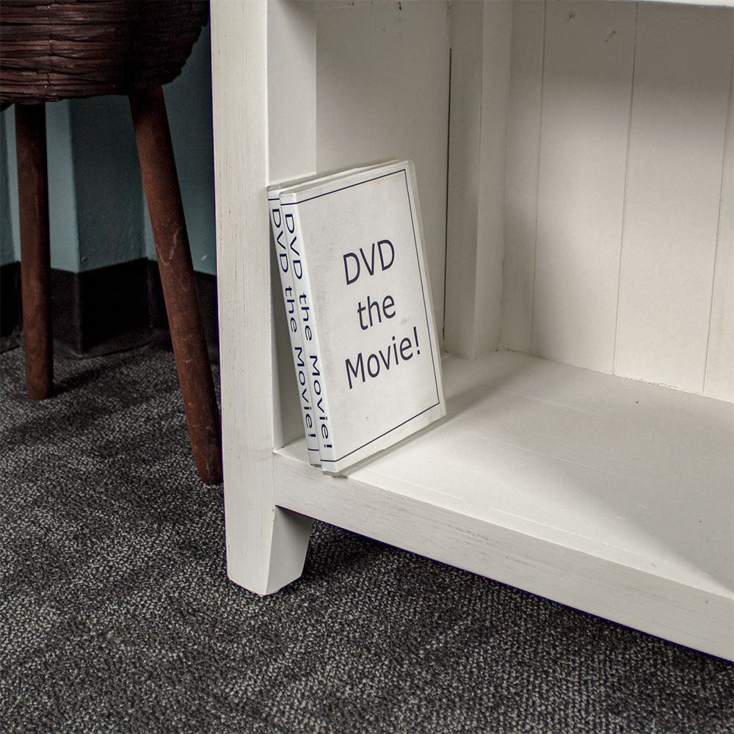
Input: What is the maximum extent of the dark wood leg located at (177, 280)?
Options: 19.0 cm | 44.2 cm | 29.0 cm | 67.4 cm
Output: 29.0 cm
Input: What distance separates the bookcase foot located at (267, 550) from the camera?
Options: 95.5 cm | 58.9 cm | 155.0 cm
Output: 95.5 cm
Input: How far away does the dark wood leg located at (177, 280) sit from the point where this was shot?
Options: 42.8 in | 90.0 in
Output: 42.8 in
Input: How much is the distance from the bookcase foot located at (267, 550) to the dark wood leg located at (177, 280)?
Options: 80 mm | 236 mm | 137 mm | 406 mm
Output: 236 mm
